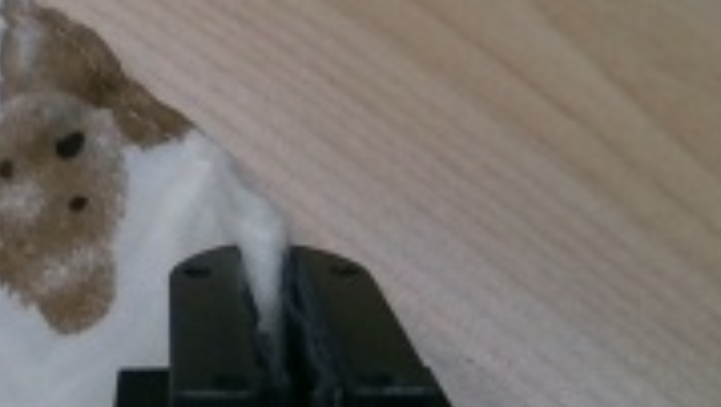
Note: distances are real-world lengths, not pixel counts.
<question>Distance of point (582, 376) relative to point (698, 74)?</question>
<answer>About 0.055 metres</answer>
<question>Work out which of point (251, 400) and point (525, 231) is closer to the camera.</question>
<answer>Point (251, 400)</answer>
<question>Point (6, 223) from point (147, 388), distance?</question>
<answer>About 0.036 metres</answer>
